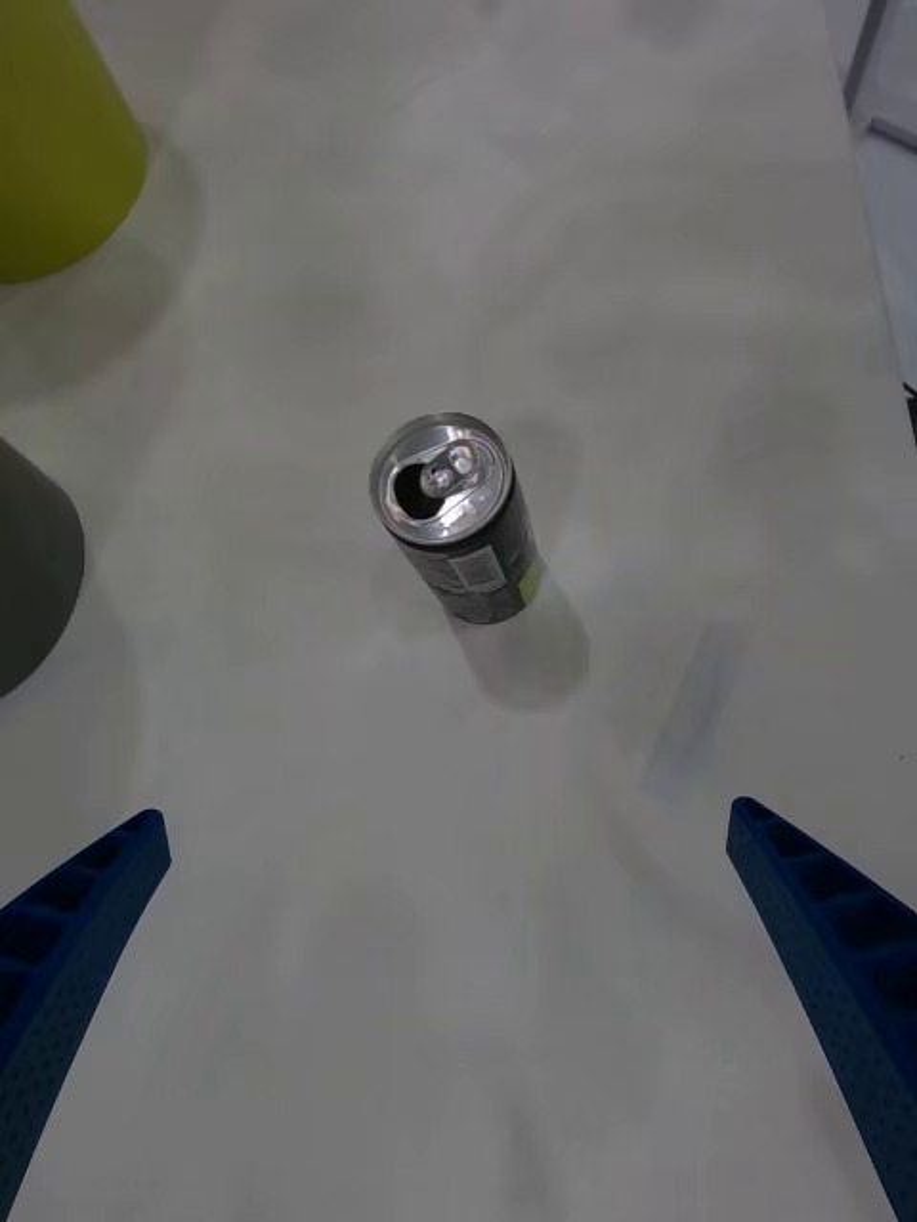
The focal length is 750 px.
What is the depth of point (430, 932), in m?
0.322
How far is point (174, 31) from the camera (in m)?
0.539
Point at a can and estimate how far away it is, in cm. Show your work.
Position in the image: (457, 503)
Endpoints: (401, 549), (521, 489)
Size in the image = √((521 − 401)² + (549 − 489)²) = 134 px
Real size ≈ 4.9 cm
Depth = focal length × real size / size in the image = 750 × 4.9 / 134 = 27.4 cm
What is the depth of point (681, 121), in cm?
42.2
